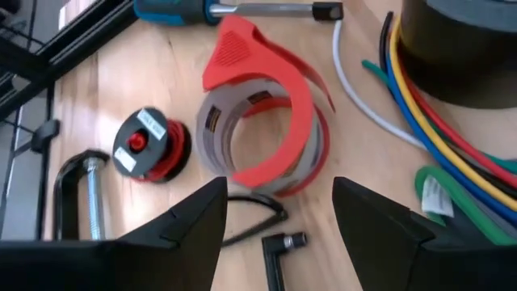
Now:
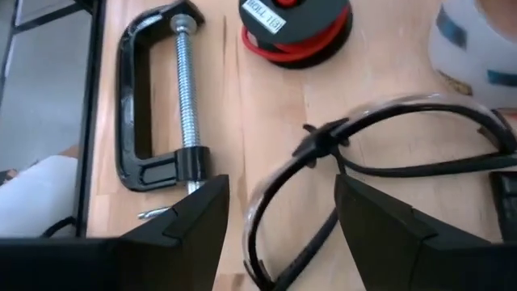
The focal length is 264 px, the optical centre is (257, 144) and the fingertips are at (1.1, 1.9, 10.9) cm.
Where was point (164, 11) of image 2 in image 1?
[78, 160]
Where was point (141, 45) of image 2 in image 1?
[70, 183]
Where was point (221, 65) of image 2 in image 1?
[121, 184]
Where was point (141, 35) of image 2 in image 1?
[68, 177]
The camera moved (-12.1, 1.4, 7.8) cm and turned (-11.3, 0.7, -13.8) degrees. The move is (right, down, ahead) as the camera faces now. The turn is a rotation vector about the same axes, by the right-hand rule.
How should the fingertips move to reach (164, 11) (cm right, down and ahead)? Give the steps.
In image 1: (78, 160)
Lens distortion: small
With the camera's turn undone = (78, 160) rotated by (11.3, -0.7, 13.8) degrees = (77, 63)
Shift in x = 77 - 164 = -87 px
Pixels from centre = 77 - 257 = -180 px
Depth = (focal length * move right - pixels from centre * move ahead) / shift = (264 * (-12.1) - (-180) * 7.8) / (-87) = (-3194.4 - (-1404)) / (-87) = -1790.4 / (-87) = 20.6 cm
Right of the camera ≈ -7.4 cm
Down from the camera ≈ -10.5 cm
From the fingertips = (right, down, depth) - fingertips = (-7.4, -10.5, 20.6) - (1.1, 1.9, 10.9) = (-8.5, -12.4, 9.7) cm
Would the fingertips close on that exact spot? no
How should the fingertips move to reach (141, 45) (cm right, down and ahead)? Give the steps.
In image 1: (70, 183)
Lens distortion: small
With the camera's turn undone = (70, 183) rotated by (11.3, -0.7, 13.8) degrees = (66, 84)
Shift in x = 66 - 141 = -75 px
Pixels from centre = 66 - 257 = -191 px
Depth = (focal length * move right - pixels from centre * move ahead) / shift = (264 * (-12.1) - (-191) * 7.8) / (-75) = (-3194.4 - (-1489.8)) / (-75) = -1704.6 / (-75) = 22.7 cm
Right of the camera ≈ -10.1 cm
Down from the camera ≈ -8.6 cm
From the fingertips = (right, down, depth) - fingertips = (-10.1, -8.6, 22.7) - (1.1, 1.9, 10.9) = (-11.2, -10.5, 11.8) cm
Would the fingertips close on that exact spot? no
